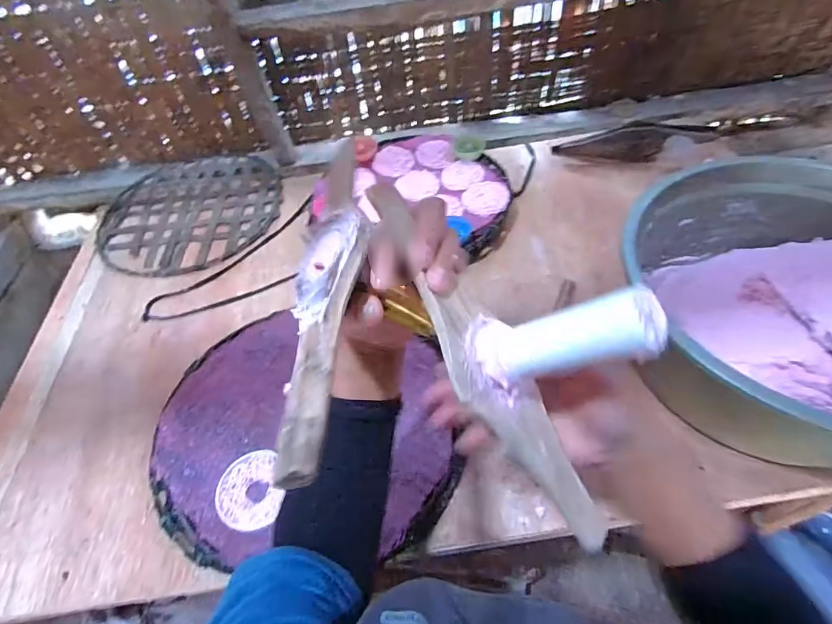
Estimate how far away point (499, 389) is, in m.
0.239
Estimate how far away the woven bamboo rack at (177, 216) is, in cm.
86.0
